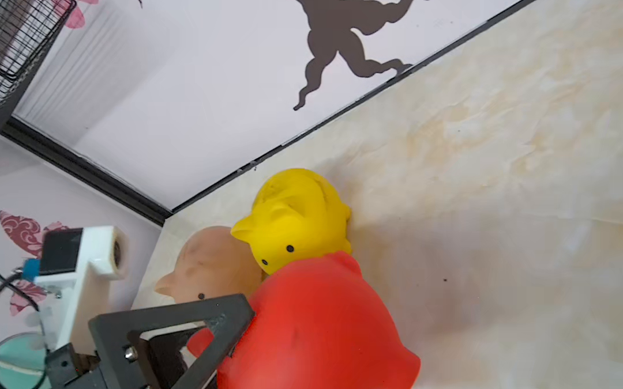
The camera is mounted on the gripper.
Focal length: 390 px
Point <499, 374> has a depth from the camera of 26.3 centimetres.
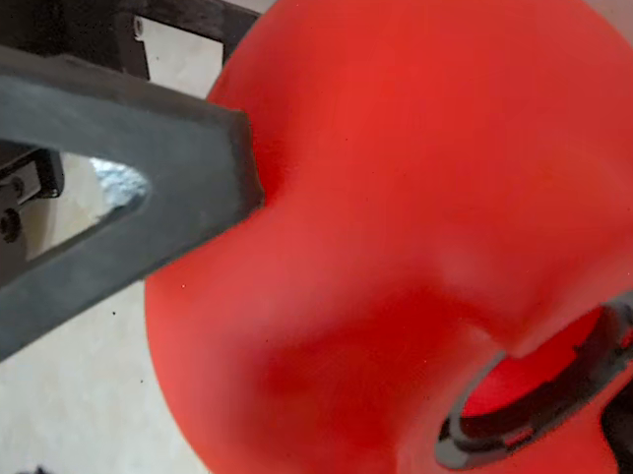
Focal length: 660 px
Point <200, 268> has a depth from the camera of 11.0 centimetres.
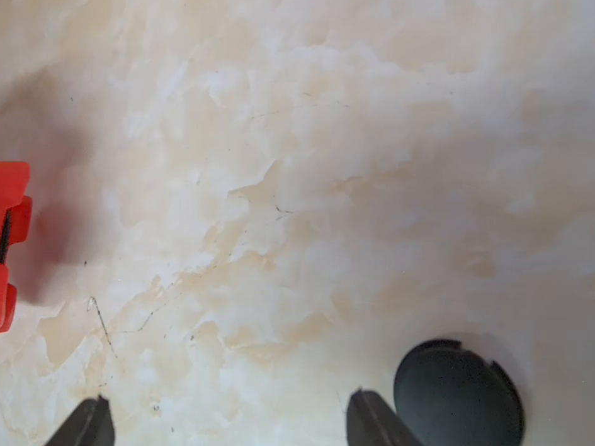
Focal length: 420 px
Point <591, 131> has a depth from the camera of 14.1 centimetres.
